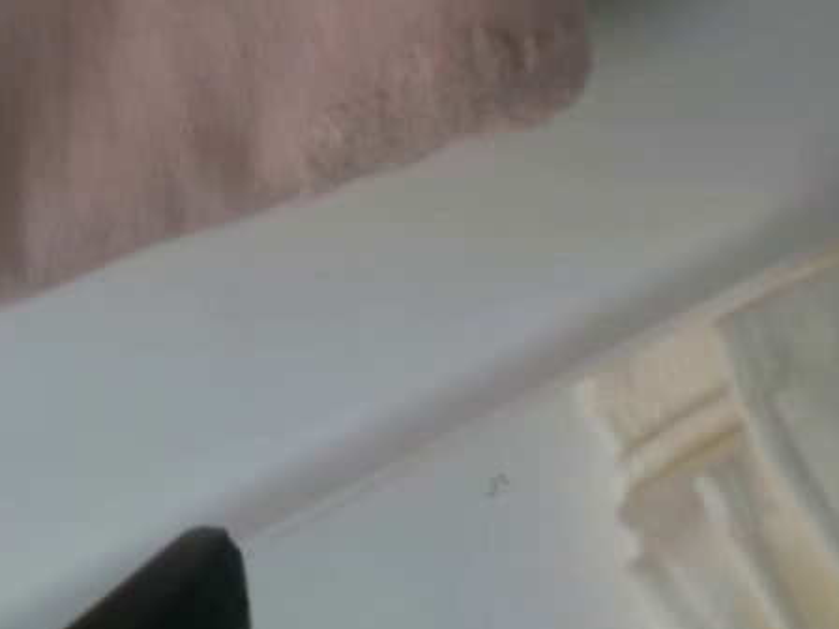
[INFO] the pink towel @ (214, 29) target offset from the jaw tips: 43 millimetres left, 52 millimetres up, 30 millimetres forward
